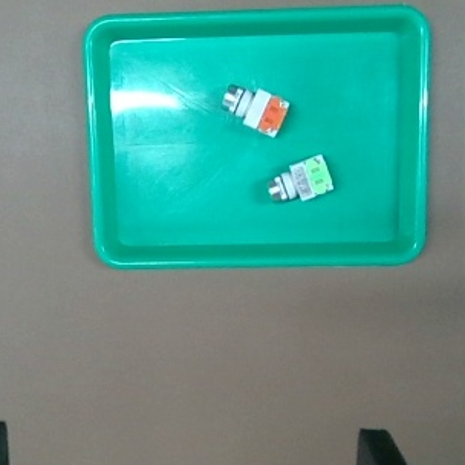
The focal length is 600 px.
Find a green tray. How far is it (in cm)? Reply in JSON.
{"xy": [179, 172], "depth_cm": 62.3}
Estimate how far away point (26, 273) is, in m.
0.644
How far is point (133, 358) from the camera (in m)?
0.655
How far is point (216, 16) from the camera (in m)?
0.572
